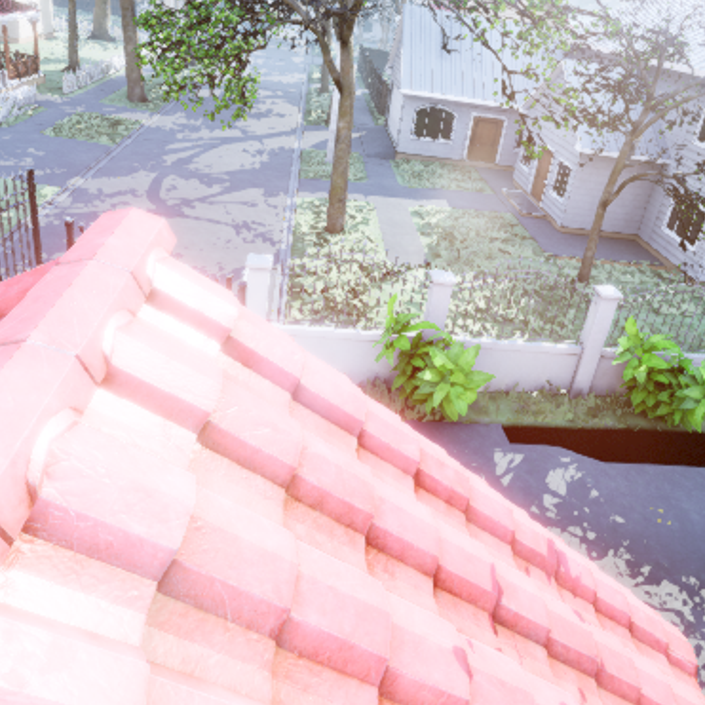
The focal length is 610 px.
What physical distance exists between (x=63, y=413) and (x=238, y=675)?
804 millimetres

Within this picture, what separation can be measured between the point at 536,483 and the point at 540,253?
10.7m

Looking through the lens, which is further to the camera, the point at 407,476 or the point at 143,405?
the point at 407,476

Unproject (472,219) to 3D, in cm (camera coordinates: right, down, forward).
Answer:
(419, -467, 2046)

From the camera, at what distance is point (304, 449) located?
2.40 m

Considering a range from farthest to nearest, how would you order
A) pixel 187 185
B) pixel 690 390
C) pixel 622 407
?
1. pixel 187 185
2. pixel 622 407
3. pixel 690 390

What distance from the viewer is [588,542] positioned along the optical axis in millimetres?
9456

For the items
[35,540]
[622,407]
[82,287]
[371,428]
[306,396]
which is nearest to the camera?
[35,540]

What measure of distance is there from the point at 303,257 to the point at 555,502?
991 centimetres

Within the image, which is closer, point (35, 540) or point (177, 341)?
point (35, 540)

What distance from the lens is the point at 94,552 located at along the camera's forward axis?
5.20ft

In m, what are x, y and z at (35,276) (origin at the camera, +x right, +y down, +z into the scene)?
(-1.25, -0.32, 2.49)

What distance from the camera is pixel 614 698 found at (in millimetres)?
3102

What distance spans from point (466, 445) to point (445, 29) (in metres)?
22.6

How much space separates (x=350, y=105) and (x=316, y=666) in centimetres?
1662

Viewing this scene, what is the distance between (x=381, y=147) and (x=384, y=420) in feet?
88.4

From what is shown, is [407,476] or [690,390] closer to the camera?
[407,476]

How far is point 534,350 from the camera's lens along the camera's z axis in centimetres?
1192

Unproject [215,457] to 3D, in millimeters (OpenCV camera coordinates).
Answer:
(-448, 334, 2136)

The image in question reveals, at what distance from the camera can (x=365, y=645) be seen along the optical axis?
6.41 ft

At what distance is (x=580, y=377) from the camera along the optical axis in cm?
1221

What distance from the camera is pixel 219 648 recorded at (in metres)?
1.68

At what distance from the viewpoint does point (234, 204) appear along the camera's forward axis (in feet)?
65.8
